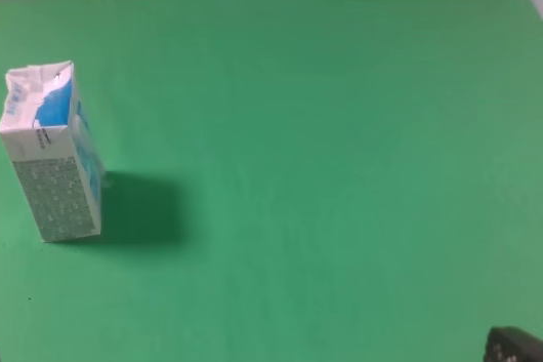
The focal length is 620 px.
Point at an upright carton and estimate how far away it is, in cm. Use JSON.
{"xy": [53, 158], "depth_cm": 37.9}
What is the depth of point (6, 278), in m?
0.421
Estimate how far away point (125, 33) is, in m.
0.609
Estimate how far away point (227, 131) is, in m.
0.510
